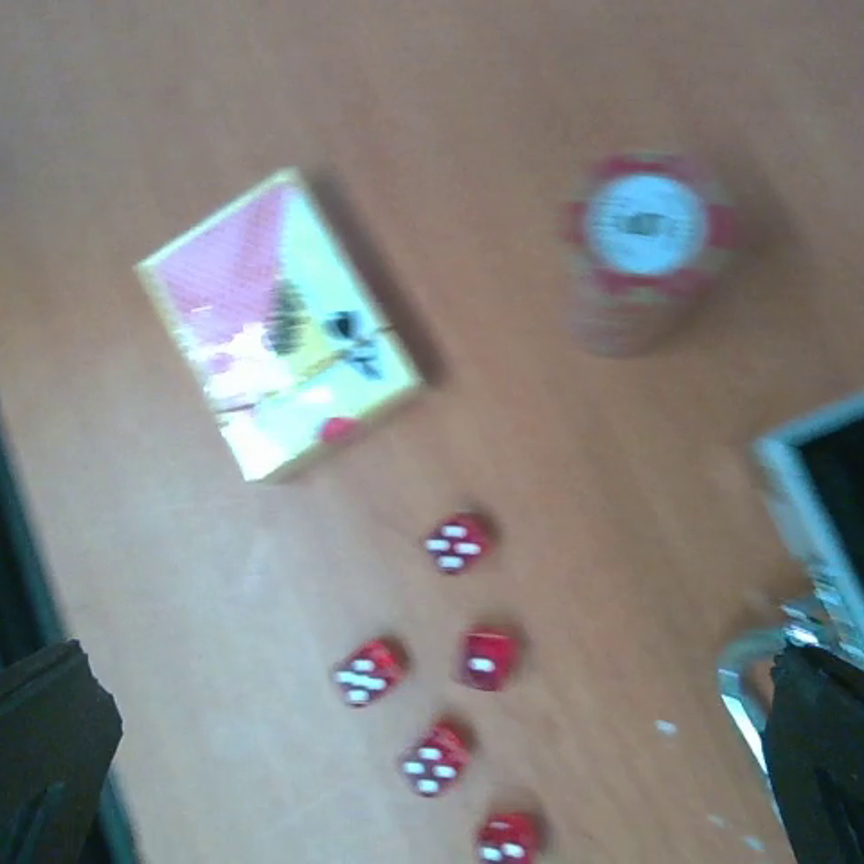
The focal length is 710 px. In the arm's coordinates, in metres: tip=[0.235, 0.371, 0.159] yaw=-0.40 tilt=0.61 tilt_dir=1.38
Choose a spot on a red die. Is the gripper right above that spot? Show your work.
Red die: at (459, 540)
Going straight down, the gripper lands at: (498, 592)
Error right in the image ≈ -0.012 m
Error up in the image ≈ 0.018 m
Image right, in the arm's axes = (cos(yaw), sin(yaw)) = (cos(-0.40), sin(-0.40)) = (0.921, -0.389)
Image up, in the arm's axes = (-sin(yaw), cos(yaw)) = (0.389, 0.921)
Move = error right × image right + error up × image up = -0.012 × (0.921, -0.389) + 0.018 × (0.389, 0.921) = (-0.004, 0.021) m
Target = tip + move = (0.235, 0.371) + (-0.004, 0.021) = (0.231, 0.392) m
Distance to move = √((-0.004)² + 0.021²) = 0.021 m
Lined up (within 0.02 m)? 0.021 ≥ 0.02, so no
